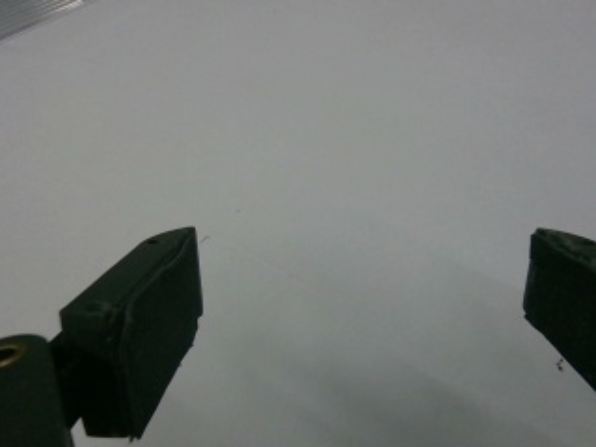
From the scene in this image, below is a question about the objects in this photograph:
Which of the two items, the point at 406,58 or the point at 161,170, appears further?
the point at 406,58

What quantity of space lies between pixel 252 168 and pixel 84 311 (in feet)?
0.455

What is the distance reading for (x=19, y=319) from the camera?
0.159 metres

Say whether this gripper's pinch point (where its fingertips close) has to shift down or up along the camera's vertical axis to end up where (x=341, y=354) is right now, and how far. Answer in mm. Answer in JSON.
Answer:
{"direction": "down", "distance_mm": 36}

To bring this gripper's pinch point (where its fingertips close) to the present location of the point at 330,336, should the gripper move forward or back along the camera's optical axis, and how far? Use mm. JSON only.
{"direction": "forward", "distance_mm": 24}

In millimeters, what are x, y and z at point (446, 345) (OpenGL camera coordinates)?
(48, -40, -128)

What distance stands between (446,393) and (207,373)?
0.076 metres

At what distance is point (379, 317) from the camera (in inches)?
5.42

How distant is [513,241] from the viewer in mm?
148

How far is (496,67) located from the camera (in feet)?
0.732

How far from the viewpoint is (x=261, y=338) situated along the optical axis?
13.9cm

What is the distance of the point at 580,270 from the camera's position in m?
0.074

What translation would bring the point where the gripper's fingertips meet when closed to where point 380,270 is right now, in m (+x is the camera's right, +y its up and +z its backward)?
(0.014, -0.011, -0.038)

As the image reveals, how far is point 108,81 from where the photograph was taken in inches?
10.67

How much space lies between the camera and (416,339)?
0.131m

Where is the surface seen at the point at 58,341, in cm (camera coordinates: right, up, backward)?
(-3.8, -1.9, -6.7)

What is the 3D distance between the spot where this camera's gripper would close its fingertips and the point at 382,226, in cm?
5.4

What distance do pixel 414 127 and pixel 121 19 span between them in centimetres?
26.8

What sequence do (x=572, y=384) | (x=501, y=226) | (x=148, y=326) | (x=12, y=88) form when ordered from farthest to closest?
(x=12, y=88) → (x=501, y=226) → (x=572, y=384) → (x=148, y=326)

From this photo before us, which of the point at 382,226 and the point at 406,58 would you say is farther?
the point at 406,58

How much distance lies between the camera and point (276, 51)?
0.882ft

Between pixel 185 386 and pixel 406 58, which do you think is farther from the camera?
pixel 406 58

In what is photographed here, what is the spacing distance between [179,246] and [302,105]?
0.515 ft

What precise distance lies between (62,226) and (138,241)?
4.1 cm

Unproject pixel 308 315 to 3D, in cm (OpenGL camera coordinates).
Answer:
(0.4, -3.2, -14.2)

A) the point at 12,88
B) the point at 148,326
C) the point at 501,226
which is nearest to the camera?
the point at 148,326

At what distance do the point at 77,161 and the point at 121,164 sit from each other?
2.6 centimetres
